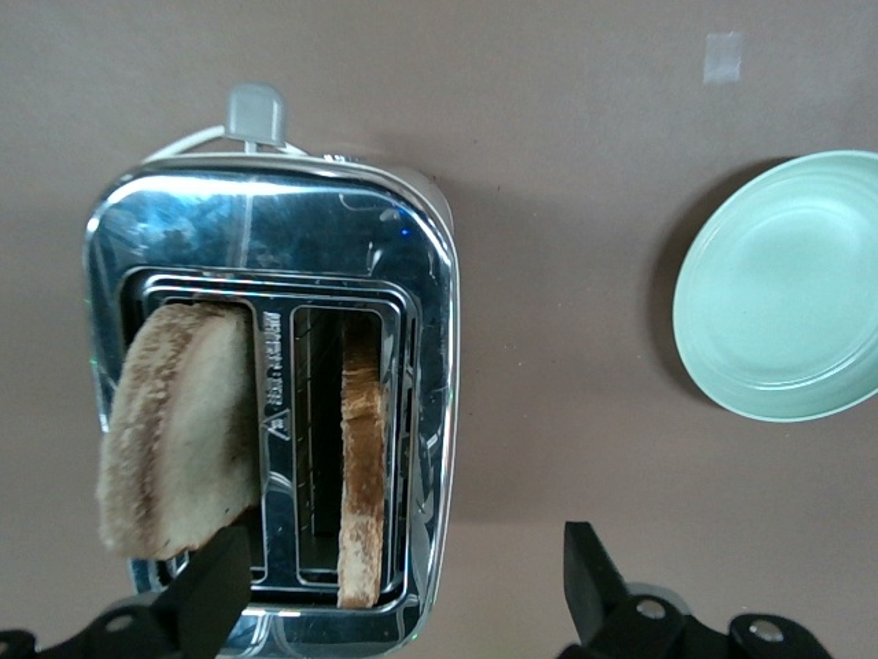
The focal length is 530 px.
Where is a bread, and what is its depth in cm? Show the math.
Position in the image: (179, 477)
Endpoints: (178, 304), (178, 552)
Size in the image = 552 - 304 = 248 px
Physical size ~ 9.5 cm
Distance from the camera = focal length * physical size / size in the image = 530 * 9.5 / 248 = 20.3 cm
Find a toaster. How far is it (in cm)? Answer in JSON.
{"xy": [309, 240], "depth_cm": 20.1}
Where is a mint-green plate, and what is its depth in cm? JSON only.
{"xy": [775, 298], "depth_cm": 39.5}
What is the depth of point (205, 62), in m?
0.347
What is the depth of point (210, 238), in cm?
20.1
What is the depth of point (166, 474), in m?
0.184
